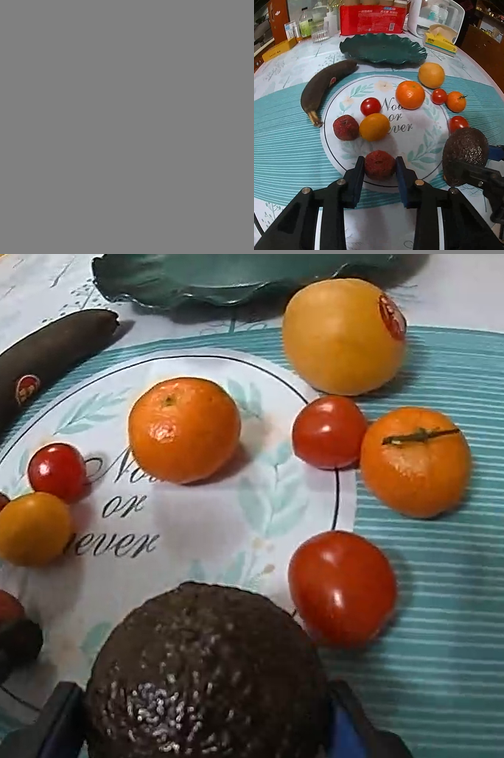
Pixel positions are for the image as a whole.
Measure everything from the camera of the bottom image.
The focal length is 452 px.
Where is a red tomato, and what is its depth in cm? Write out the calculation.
Position in the image: (342, 585)
Edges: (317, 534), (370, 642)
Size in the image = √((370 - 317)² + (642 - 534)²) = 120 px
True size ≈ 3.6 cm
Depth = focal length × true size / size in the image = 452 × 3.6 / 120 = 13.6 cm
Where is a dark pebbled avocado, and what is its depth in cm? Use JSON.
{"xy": [206, 698], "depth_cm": 9.1}
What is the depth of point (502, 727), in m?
0.112
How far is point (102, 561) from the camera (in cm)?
18.6
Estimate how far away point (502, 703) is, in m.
0.115
